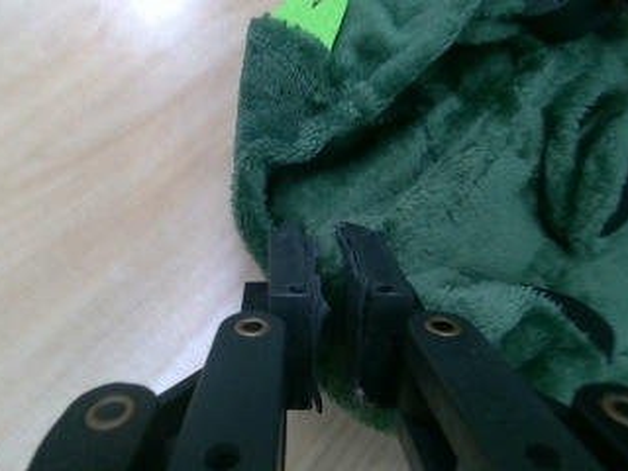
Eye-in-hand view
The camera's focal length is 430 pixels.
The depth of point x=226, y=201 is 174 mm.
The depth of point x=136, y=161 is 176 mm.
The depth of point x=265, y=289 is 92 mm.
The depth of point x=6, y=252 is 155 mm.
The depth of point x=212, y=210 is 172 mm.
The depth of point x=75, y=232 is 161 mm.
